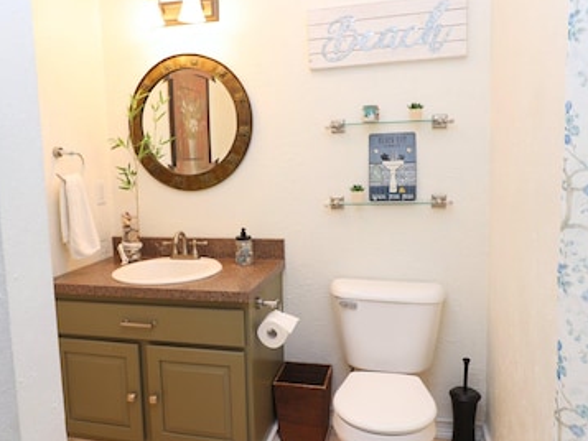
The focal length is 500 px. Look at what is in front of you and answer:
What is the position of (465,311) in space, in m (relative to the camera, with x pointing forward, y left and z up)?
(2.39, -0.78, -0.42)

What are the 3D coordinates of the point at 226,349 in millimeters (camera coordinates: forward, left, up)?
(2020, 280, -524)

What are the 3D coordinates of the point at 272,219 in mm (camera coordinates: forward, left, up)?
(2496, 114, 5)

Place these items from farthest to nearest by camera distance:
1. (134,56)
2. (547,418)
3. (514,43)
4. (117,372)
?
(134,56) → (117,372) → (514,43) → (547,418)

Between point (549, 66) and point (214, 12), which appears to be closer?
point (549, 66)

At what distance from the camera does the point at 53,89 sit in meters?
2.18

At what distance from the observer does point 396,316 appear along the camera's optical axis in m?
2.20

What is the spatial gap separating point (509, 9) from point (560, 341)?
138cm

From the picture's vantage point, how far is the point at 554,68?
133cm

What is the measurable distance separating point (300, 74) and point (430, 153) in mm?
710

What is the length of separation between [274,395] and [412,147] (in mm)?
1323

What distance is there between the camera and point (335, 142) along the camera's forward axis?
7.89 ft

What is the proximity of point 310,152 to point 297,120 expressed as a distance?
0.54 feet

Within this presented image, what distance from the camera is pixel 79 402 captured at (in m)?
2.19

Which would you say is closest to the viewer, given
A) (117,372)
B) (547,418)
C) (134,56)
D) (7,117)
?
(7,117)

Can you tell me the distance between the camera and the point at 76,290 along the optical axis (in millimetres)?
2053

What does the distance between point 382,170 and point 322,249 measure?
48 cm

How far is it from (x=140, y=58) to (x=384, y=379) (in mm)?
1940

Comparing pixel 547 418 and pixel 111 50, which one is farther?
pixel 111 50

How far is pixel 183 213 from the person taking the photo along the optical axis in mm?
2568

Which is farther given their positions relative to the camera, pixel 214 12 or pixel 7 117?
pixel 214 12

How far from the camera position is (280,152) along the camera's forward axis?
2453 millimetres

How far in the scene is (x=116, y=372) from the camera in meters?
2.12
